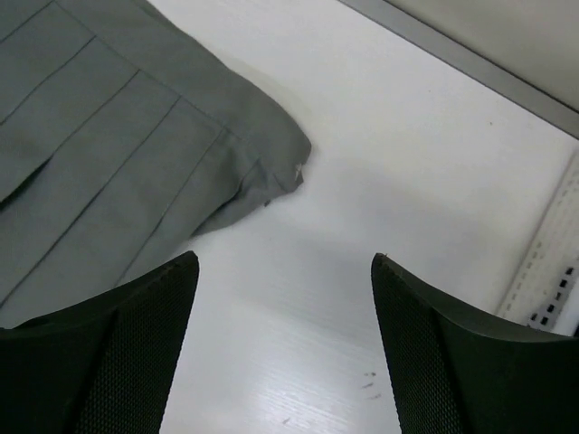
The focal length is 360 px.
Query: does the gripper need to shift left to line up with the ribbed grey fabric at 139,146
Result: yep
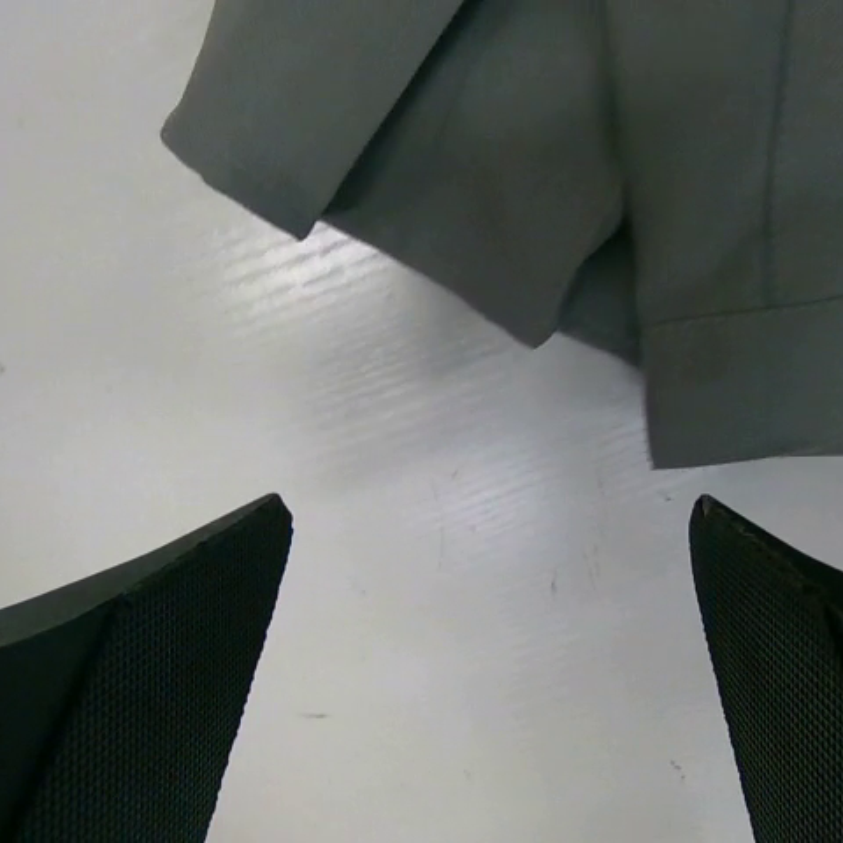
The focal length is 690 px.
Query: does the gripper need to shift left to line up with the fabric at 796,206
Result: nope
